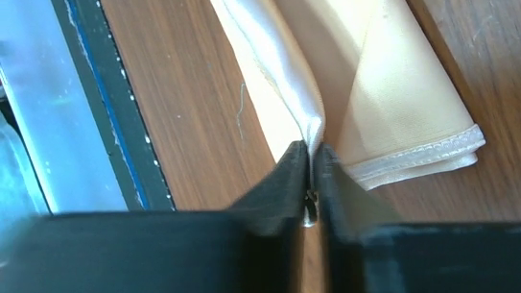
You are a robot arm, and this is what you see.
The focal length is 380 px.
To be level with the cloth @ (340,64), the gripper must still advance 1.5 inches.
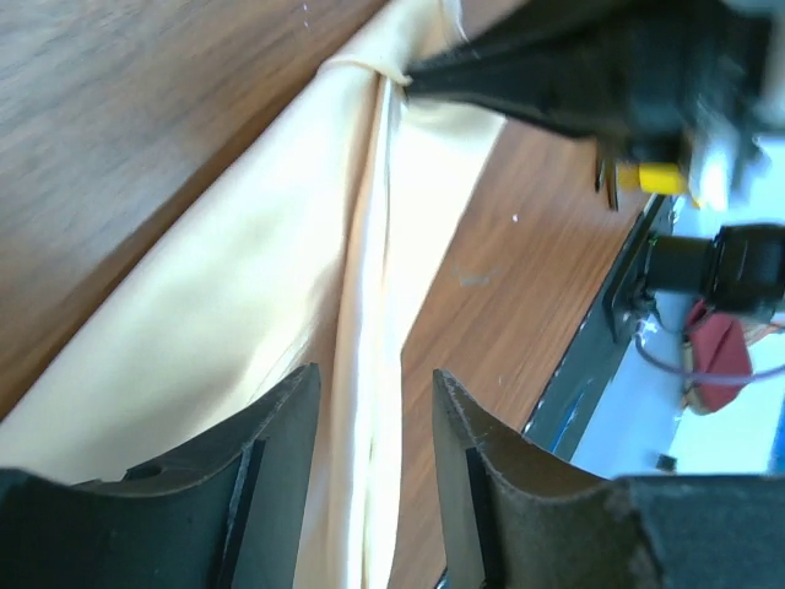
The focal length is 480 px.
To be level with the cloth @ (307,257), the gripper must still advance 1.9 inches.
